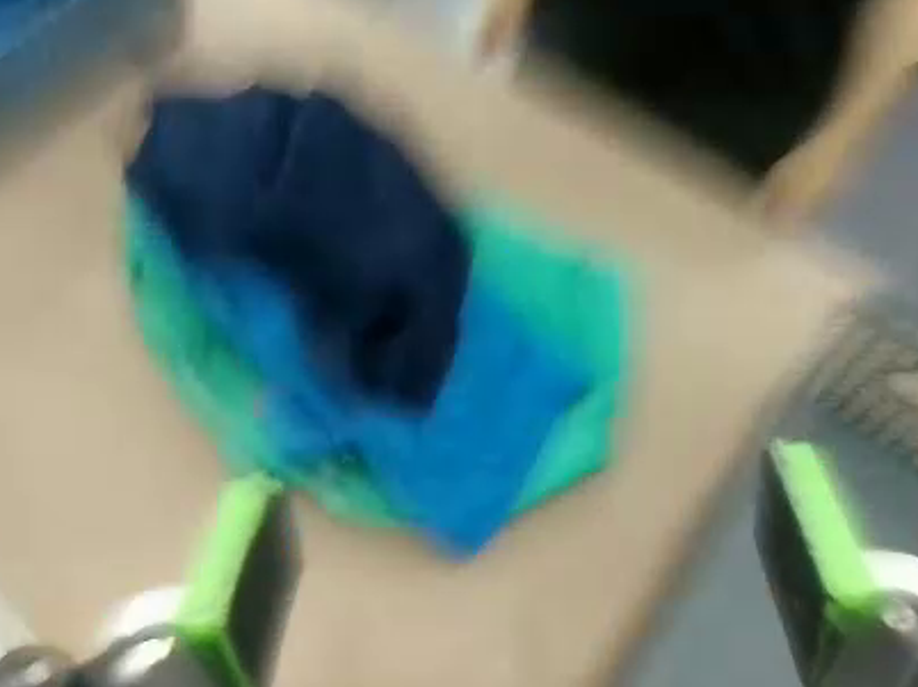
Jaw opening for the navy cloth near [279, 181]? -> It's about 10.3 centimetres across.
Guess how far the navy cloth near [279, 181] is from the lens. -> I'd estimate 44.5 centimetres.
